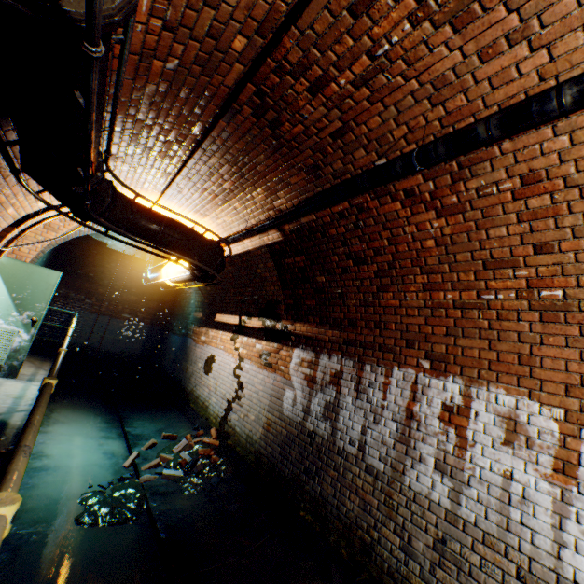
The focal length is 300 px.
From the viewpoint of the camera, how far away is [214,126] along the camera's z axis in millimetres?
3138

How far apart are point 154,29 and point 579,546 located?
4589 millimetres

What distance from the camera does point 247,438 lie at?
5.54 meters

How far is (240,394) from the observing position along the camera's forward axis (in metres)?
6.20

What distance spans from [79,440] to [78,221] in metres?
4.94

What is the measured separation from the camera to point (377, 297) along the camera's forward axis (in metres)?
3.78

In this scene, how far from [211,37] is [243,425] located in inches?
226

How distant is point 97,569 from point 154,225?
3857 millimetres

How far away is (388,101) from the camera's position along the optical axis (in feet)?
7.84

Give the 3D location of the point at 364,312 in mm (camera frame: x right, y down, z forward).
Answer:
(968, 283, 3984)

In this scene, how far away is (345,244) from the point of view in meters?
3.93

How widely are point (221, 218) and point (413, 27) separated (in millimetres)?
4367

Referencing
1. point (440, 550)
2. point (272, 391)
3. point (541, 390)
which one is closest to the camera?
point (541, 390)

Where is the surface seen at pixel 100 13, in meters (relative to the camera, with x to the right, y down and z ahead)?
(-0.58, -0.84, 0.90)

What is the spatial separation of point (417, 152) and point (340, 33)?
0.93 meters

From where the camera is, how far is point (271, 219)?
3952 mm

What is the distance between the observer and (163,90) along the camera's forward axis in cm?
272

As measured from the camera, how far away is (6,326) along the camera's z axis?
18.2 feet

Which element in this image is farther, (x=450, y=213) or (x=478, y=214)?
(x=450, y=213)

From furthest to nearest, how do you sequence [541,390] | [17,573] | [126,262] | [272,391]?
1. [126,262]
2. [272,391]
3. [17,573]
4. [541,390]

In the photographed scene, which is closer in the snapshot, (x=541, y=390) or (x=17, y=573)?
(x=541, y=390)

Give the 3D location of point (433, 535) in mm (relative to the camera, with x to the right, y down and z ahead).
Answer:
(1293, 2223, 2732)

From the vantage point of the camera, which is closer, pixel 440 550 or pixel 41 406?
pixel 41 406
